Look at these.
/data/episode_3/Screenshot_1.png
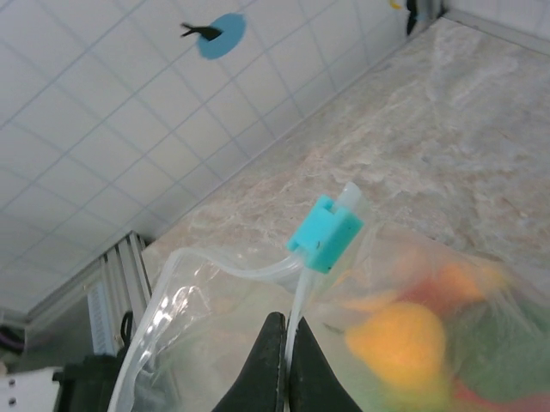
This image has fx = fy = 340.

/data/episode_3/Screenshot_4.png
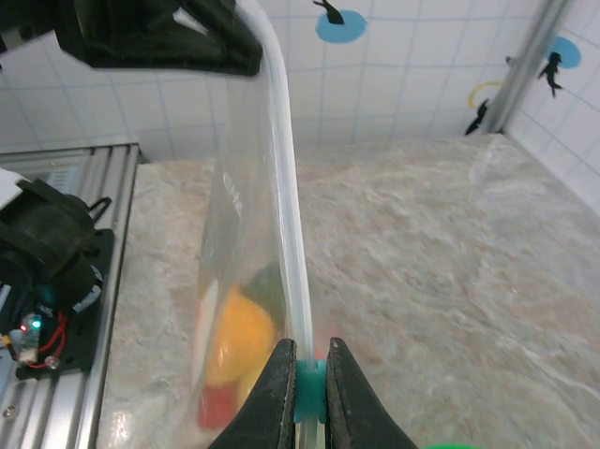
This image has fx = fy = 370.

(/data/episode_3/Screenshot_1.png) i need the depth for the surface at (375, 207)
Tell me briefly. About 476 mm.
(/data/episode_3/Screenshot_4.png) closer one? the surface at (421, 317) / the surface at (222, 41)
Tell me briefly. The surface at (222, 41), it seems.
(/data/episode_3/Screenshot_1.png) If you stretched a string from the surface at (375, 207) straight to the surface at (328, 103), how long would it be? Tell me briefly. Close to 240 mm.
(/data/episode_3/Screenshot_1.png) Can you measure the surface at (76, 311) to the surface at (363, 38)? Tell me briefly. 748 mm or so.
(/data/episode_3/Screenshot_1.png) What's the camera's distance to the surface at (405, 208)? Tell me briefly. About 456 mm.
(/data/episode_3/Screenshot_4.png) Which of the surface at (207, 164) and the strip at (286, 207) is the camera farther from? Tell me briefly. That would be the surface at (207, 164).
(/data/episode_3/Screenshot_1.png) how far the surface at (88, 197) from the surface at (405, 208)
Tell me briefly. Somewhere around 513 mm.
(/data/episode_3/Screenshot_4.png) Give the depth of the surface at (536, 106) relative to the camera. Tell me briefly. Approximately 707 mm.
